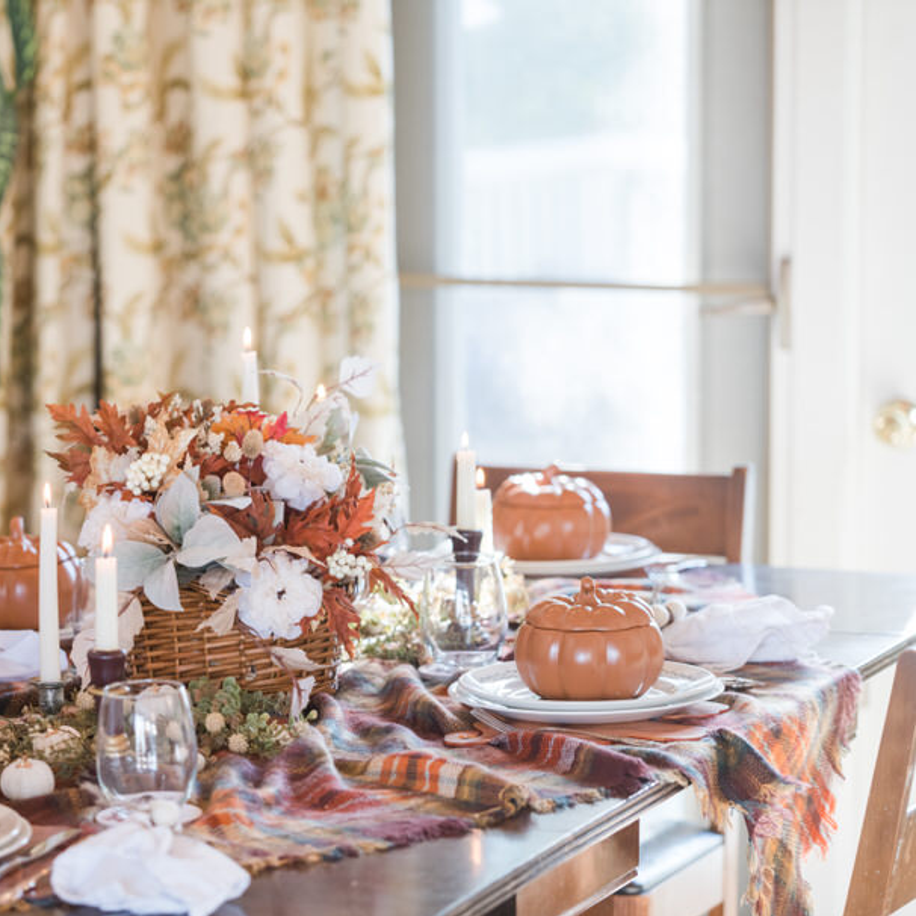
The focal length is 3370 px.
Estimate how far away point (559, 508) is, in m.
3.98
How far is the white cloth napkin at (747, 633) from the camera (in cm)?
351.2
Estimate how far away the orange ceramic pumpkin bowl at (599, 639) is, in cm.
332.0
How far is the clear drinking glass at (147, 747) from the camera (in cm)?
300.1
